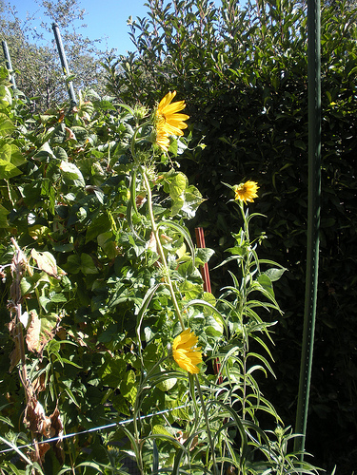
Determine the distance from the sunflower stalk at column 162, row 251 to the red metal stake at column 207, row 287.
Somewhere around 2.3 feet.
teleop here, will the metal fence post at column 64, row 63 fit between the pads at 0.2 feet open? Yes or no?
Yes.
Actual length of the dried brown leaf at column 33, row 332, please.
I'd put the dried brown leaf at column 33, row 332 at 0.3 feet.
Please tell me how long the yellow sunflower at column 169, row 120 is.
About 0.4 feet, I think.
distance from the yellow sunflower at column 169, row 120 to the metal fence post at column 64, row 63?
It's about 4.5 feet.
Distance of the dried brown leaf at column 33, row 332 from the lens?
The camera is 5.1 feet from the dried brown leaf at column 33, row 332.
